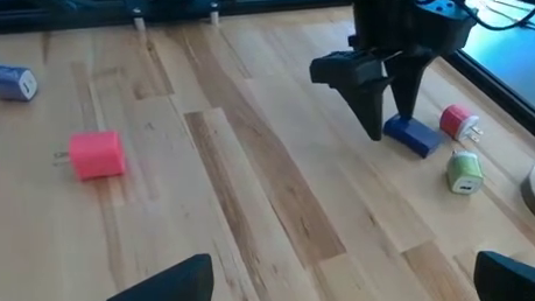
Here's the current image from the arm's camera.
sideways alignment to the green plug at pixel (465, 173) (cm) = 14.0 right
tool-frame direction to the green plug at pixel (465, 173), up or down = down
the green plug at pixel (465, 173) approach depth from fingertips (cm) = 27.6
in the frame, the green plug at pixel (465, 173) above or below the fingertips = above
